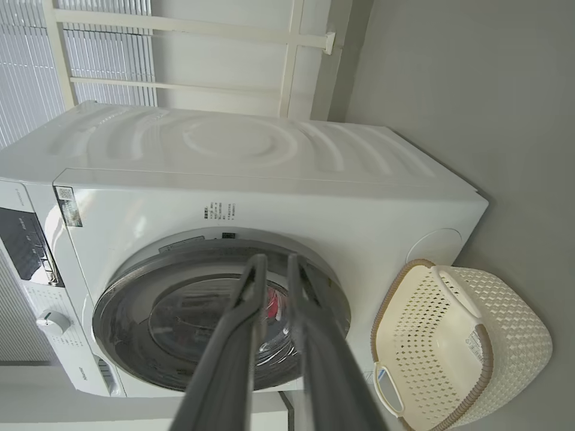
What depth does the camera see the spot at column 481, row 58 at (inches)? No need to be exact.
22 inches

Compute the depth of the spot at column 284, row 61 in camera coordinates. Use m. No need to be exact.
1.11 meters

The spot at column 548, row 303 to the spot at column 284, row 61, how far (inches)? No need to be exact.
41 inches

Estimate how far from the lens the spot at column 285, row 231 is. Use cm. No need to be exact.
48 centimeters

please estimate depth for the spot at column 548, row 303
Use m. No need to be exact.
0.44 meters

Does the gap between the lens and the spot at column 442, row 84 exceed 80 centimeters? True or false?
false

